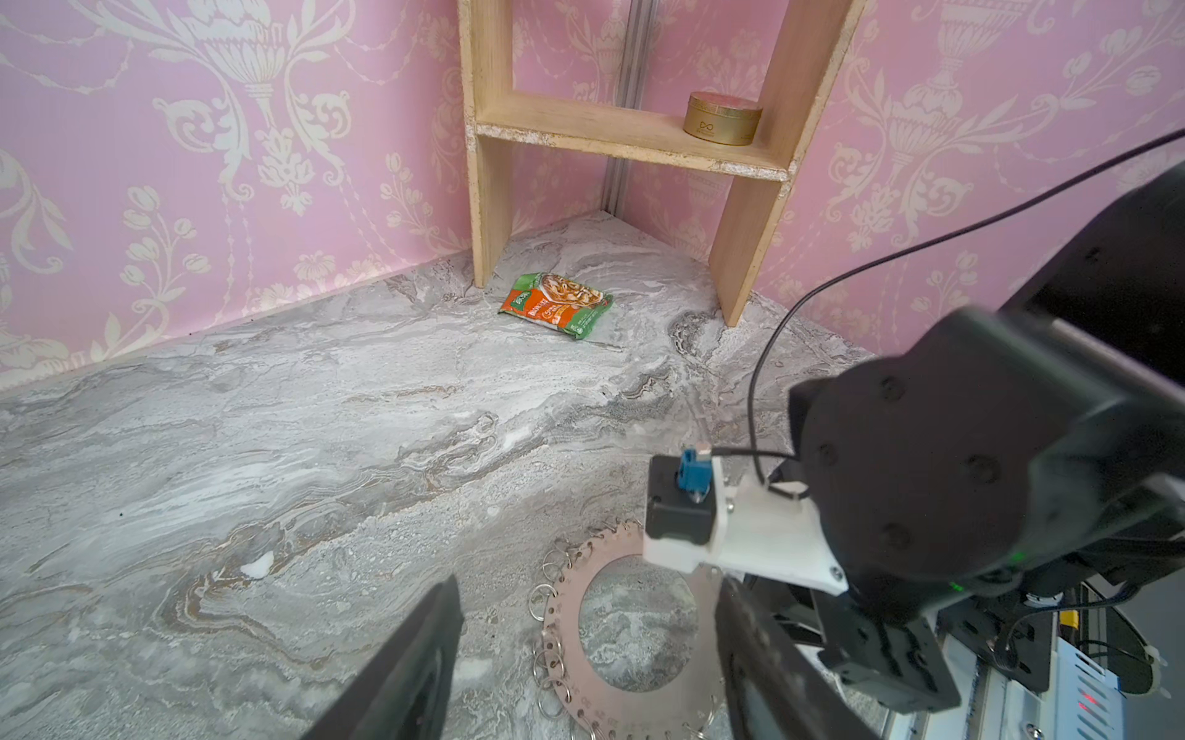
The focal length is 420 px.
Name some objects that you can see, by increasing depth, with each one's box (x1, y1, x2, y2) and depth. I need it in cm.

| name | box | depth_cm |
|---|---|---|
| wooden shelf | [475, 91, 790, 181] | 51.9 |
| round gold tin | [683, 91, 762, 146] | 53.5 |
| green orange food packet | [499, 273, 613, 339] | 60.0 |

